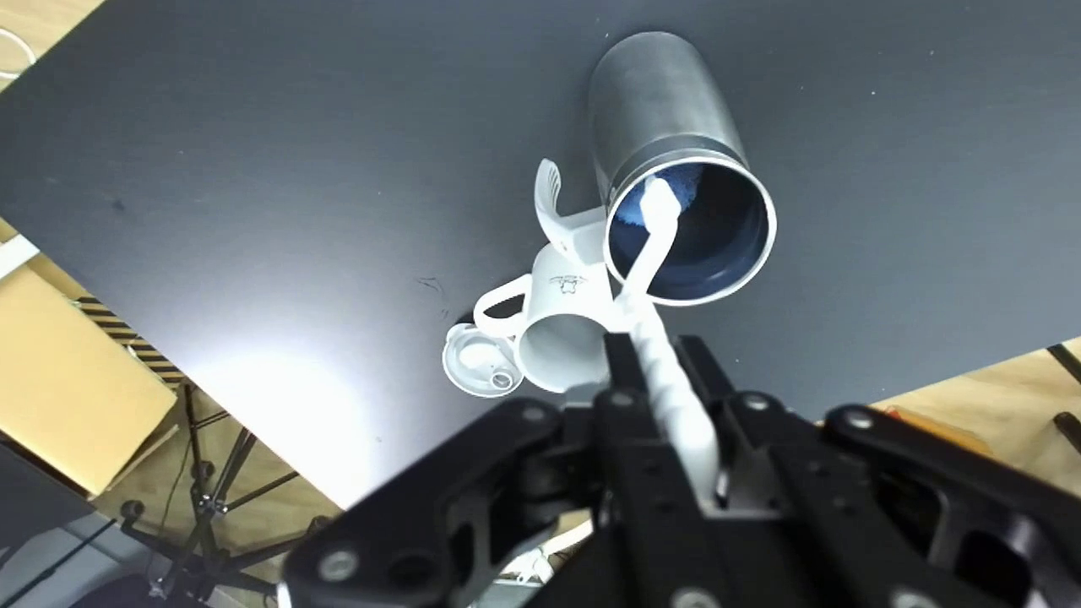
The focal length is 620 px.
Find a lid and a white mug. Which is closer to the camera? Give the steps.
Lid: at (478, 355), depth ≈ 65.4 cm
White mug: at (557, 360), depth ≈ 53.0 cm
Comparison: 53.0 < 65.4
Closer to the camera: white mug
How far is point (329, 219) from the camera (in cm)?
58.5
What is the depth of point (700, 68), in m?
0.427
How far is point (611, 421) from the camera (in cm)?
11.9
